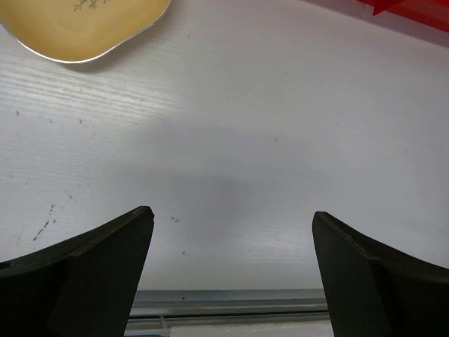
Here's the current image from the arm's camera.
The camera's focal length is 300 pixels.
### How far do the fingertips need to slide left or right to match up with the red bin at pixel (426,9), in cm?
right: 20.2 centimeters

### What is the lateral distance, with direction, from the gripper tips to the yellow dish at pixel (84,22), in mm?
left: 138 millimeters

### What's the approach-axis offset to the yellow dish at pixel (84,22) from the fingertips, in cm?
19.5 centimeters

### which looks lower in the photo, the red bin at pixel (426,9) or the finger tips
the finger tips

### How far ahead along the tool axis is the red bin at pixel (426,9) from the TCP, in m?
0.266 meters

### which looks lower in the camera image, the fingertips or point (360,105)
the fingertips

